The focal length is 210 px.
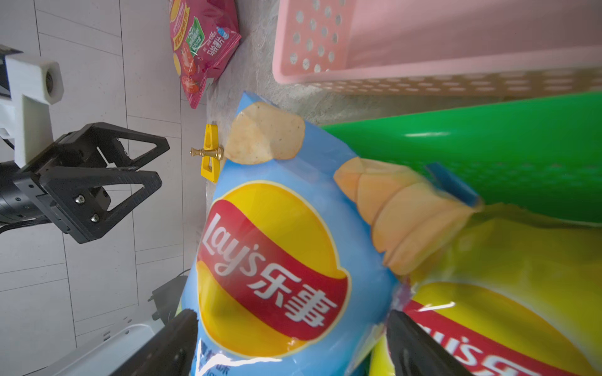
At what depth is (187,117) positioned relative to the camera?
0.59 metres

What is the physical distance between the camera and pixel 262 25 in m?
0.36

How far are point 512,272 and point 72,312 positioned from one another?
81.1cm

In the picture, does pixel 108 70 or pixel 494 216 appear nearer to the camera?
pixel 494 216

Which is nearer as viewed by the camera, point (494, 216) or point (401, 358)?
point (401, 358)

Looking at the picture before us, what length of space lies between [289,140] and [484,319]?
119 mm

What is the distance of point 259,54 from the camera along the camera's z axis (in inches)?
14.63

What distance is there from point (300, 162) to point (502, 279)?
0.10 m

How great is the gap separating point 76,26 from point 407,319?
27.84 inches

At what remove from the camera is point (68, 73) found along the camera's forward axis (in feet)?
1.44

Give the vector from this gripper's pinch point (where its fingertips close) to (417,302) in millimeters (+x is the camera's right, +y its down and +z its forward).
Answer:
(67, 3, 19)

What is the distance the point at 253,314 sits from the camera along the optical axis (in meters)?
0.09

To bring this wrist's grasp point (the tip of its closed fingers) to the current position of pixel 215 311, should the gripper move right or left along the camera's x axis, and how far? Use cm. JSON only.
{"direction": "left", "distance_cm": 3.2}

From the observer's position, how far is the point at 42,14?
15.80 inches

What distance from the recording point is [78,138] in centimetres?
23.1

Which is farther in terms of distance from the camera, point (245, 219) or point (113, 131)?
point (113, 131)

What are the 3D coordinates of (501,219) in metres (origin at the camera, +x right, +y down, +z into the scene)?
(0.104, 0.010, 0.105)

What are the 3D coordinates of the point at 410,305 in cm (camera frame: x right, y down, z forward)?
(6.5, 5.6, 11.6)

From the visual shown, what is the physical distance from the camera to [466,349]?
100mm

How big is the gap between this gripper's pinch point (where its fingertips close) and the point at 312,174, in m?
0.06

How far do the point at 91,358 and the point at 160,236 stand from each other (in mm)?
354

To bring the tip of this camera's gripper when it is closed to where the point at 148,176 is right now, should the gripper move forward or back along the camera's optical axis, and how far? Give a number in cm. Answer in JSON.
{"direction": "forward", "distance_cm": 11.7}

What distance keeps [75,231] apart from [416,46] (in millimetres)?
352

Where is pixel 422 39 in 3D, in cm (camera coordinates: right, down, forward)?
(10.8, -12.1, 17.4)

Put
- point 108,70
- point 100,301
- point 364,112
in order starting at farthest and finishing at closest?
point 100,301 → point 108,70 → point 364,112

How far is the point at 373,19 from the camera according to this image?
0.20 m

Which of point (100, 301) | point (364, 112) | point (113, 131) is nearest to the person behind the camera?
point (364, 112)
